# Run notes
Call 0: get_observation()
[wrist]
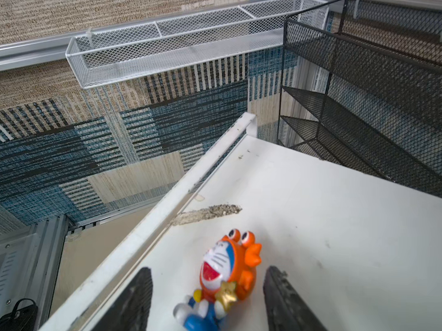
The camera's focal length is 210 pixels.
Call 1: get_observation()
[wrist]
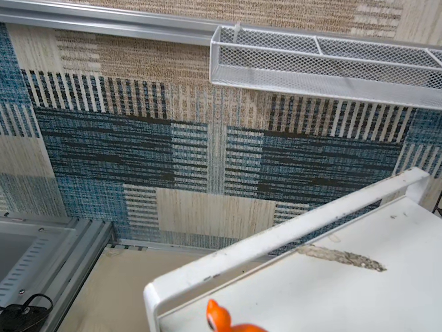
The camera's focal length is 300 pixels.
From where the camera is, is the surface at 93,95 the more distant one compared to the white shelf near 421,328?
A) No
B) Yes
B
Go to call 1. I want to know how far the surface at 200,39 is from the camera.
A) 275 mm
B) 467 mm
B
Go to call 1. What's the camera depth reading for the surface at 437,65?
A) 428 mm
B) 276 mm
A
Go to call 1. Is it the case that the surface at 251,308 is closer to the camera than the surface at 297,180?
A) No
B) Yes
B
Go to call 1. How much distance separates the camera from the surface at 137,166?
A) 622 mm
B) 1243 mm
A
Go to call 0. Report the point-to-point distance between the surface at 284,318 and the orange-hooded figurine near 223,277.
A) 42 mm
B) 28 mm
B
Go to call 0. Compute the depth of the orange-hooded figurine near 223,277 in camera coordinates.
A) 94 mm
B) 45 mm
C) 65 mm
A
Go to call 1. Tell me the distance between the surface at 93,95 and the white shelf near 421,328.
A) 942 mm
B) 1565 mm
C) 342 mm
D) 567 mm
D
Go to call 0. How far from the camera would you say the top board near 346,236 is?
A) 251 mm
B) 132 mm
B
